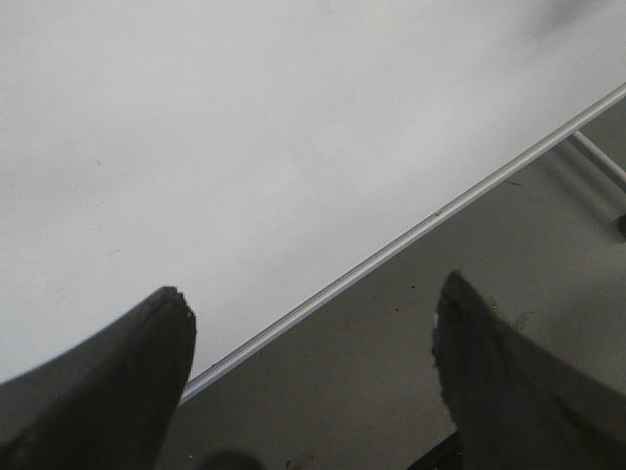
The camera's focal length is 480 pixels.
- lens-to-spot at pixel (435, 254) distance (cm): 119
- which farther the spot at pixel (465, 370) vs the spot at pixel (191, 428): spot at pixel (191, 428)
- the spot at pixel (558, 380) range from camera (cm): 8
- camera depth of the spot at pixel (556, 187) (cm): 123
